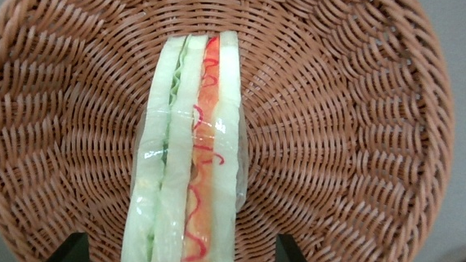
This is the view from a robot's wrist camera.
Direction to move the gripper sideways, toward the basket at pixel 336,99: right.
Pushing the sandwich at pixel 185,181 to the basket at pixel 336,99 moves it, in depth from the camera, farther
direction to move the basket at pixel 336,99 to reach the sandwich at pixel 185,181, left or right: left
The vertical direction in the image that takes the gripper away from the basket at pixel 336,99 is down.
